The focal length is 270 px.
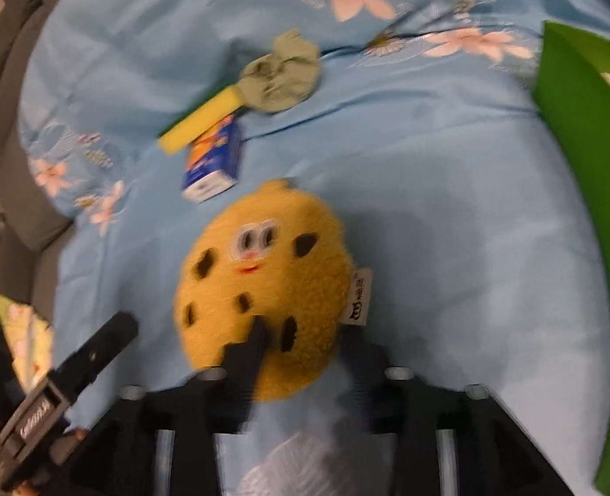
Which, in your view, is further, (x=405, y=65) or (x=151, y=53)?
(x=151, y=53)

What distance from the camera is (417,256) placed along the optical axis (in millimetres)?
137

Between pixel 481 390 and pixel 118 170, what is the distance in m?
0.551

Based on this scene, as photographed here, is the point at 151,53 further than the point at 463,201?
Yes

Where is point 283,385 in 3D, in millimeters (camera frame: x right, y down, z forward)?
(-10, 63, 112)

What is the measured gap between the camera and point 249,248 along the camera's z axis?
14.8 cm

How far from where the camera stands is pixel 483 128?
0.459ft

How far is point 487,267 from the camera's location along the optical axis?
0.118m

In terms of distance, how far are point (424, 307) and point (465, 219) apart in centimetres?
5.4

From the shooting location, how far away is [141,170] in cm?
35.7

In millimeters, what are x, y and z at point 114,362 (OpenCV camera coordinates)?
(-216, 128, 231)

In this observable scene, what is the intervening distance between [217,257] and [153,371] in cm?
14.0

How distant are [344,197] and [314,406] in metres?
0.128

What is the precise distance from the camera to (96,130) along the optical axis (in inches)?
12.39

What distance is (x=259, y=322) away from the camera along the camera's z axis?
10.8 centimetres

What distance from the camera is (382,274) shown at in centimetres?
14.3

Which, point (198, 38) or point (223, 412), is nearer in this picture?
point (223, 412)

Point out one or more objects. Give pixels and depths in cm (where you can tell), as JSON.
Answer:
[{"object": "green bin", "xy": [594, 216]}, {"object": "plush", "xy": [264, 282], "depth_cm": 13.4}, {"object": "sponge", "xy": [198, 121], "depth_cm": 23.0}]
